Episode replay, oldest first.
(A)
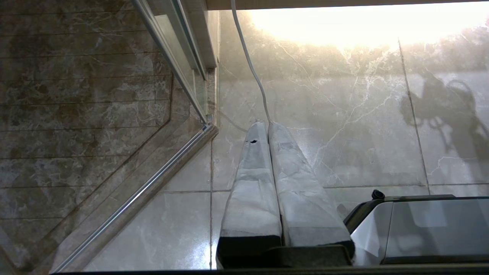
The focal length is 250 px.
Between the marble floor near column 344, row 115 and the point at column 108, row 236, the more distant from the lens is the marble floor near column 344, row 115.
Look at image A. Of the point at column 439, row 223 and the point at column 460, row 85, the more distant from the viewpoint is the point at column 460, row 85.
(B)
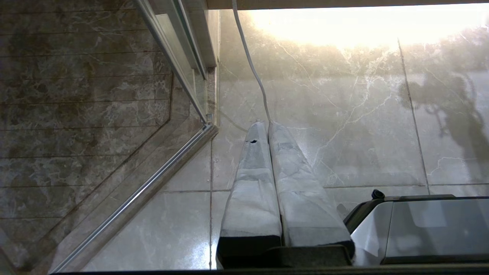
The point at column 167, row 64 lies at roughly 722 mm from the camera.
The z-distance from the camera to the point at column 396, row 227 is 389 mm.
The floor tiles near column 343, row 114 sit 685 mm from the camera.
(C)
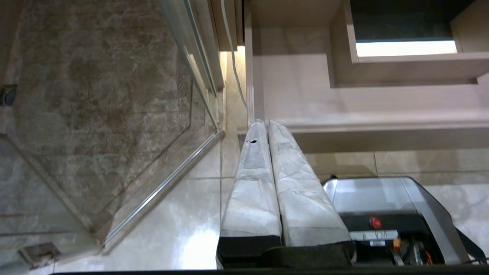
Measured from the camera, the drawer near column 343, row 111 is 673 mm away.
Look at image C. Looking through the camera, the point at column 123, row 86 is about 960 mm away.
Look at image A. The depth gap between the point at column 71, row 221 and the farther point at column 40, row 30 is 145 mm.
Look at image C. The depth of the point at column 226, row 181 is 867 mm.
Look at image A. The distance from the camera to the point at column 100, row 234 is 583 mm.
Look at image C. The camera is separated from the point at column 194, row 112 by 938 mm.
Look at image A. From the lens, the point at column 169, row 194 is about 635 mm away.
